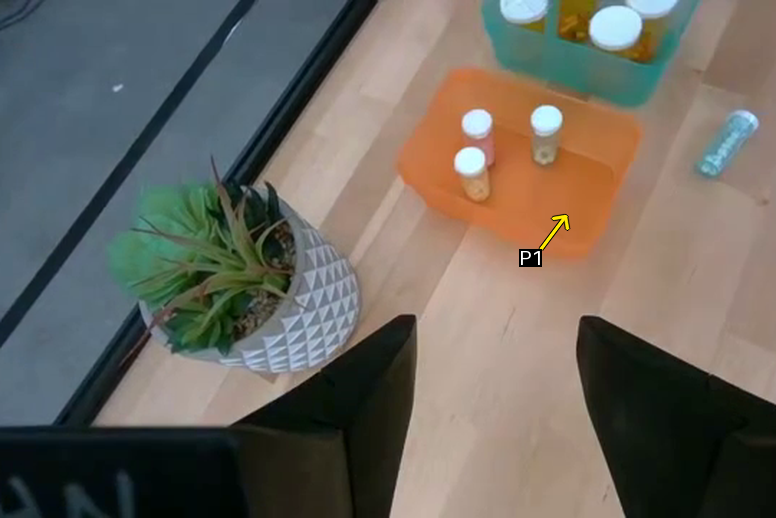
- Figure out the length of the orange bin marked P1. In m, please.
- Estimated 0.196m.
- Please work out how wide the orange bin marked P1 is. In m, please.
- Something like 0.134m.
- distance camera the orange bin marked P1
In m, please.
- Roughly 0.440m from the viewpoint.
